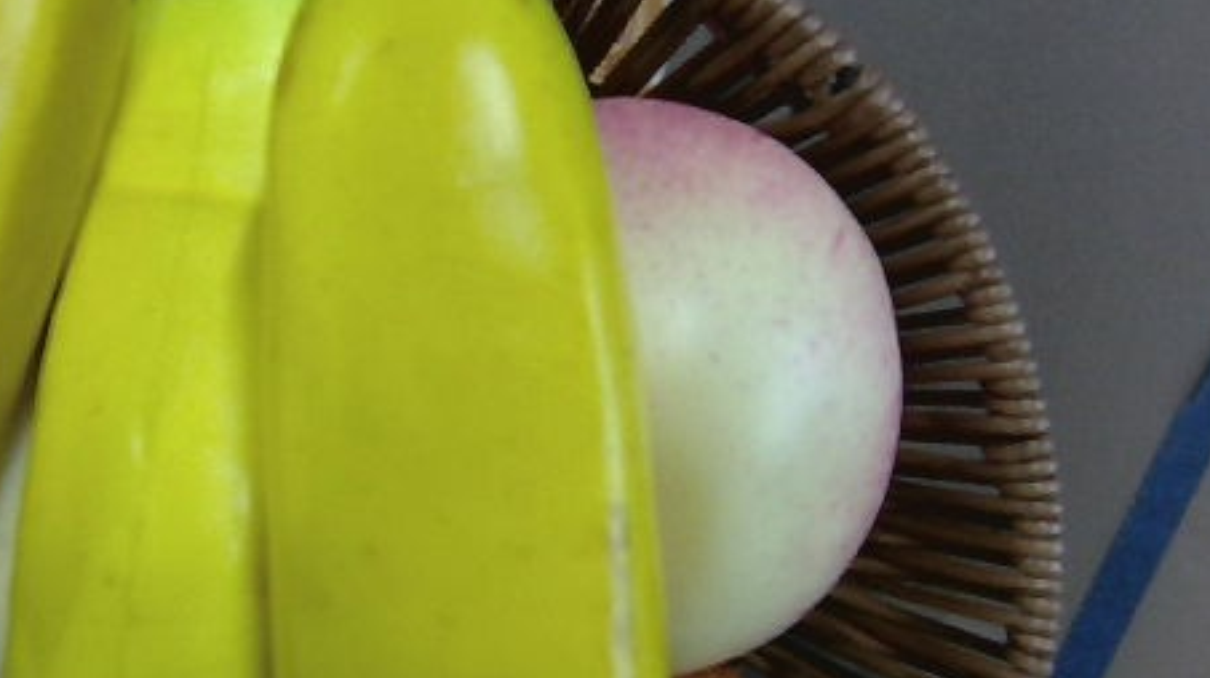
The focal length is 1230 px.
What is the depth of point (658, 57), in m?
0.193
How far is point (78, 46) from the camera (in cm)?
13.8
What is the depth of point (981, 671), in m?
0.198
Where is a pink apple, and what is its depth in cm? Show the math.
Pixel: (754, 270)
Endpoints: (732, 122), (801, 614)
Size in the image = sqrt((801 - 732)**2 + (614 - 122)**2) = 497 px
True size ~ 6.6 cm
Depth = focal length * true size / size in the image = 1230 * 6.6 / 497 = 16.3 cm
